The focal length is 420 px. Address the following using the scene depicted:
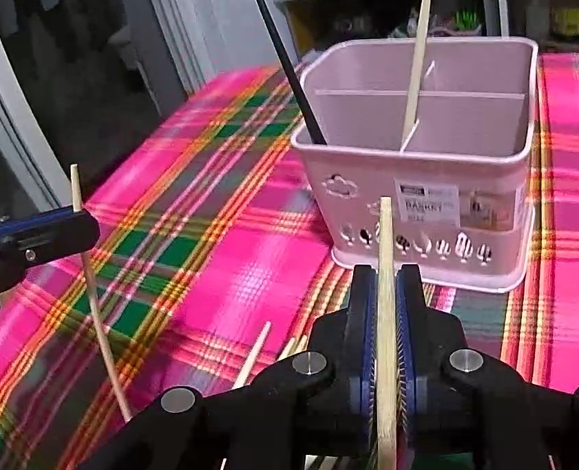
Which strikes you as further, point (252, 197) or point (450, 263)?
point (252, 197)

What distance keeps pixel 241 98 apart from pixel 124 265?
33.0 cm

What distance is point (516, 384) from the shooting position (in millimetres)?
69

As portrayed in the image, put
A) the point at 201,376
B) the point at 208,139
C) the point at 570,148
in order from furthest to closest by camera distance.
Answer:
the point at 208,139 → the point at 570,148 → the point at 201,376

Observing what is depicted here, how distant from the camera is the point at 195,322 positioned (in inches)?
12.97

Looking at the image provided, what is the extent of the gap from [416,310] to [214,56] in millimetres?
1292

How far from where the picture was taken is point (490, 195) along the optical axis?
208 millimetres

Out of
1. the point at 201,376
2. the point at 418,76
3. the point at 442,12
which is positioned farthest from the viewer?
the point at 442,12

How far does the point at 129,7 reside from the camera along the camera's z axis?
167.2 cm

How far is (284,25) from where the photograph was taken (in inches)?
53.04

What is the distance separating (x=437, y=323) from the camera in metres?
0.09

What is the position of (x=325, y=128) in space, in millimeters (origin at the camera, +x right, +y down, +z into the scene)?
(24, -73, 284)

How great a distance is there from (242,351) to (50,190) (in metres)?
0.94

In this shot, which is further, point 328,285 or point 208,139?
point 208,139

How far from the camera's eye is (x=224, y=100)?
0.63 metres

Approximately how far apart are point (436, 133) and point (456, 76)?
5.1 centimetres

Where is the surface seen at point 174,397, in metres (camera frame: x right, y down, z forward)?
(-0.024, 0.032, 0.078)

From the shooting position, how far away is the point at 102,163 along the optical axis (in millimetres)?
2352

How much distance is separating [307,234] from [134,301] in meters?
0.17

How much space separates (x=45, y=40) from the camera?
235.2cm

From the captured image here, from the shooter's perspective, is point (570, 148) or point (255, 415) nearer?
point (255, 415)

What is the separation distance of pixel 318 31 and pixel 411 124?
1345 mm

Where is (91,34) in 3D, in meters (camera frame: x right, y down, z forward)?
(-1.520, -1.357, 2.604)
